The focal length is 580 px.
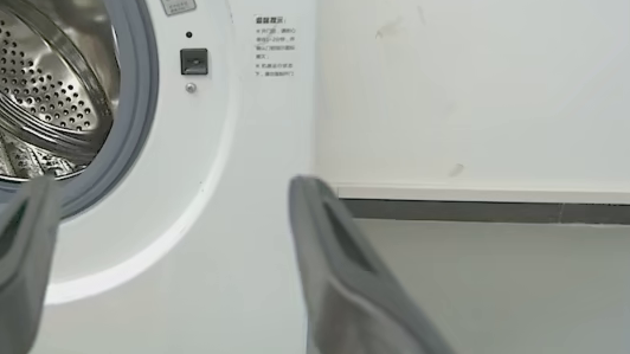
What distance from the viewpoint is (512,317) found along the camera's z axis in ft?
3.21

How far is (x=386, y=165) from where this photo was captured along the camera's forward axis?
1.16 meters

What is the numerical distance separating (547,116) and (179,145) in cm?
81.9

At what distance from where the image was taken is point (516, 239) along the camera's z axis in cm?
117.7

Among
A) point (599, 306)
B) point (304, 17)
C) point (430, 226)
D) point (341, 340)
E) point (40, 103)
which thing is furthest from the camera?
point (430, 226)

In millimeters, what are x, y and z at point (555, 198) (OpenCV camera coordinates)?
(423, 37, 1197)

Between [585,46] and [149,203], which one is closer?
[149,203]

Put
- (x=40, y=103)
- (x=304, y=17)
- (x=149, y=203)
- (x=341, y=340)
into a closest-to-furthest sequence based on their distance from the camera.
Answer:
1. (x=341, y=340)
2. (x=304, y=17)
3. (x=149, y=203)
4. (x=40, y=103)

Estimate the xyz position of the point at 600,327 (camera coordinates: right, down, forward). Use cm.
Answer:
(40.2, 21.7, 96.9)

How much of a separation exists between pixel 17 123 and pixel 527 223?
94.8 cm

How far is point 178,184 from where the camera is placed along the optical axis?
20.18 inches

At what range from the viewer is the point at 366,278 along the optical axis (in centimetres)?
8.8

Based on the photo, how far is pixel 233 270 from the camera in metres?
0.54

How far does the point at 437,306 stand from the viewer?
977mm

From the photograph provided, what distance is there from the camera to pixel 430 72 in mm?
1087

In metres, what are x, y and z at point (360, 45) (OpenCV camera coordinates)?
(0.074, -0.230, 1.058)

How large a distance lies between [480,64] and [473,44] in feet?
0.13

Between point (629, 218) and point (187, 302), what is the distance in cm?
96.4

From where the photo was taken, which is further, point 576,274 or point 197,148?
point 576,274

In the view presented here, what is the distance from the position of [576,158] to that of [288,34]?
87.2 centimetres

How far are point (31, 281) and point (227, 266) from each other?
0.46 metres

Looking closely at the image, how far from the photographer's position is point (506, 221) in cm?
122.7

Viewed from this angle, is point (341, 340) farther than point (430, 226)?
No
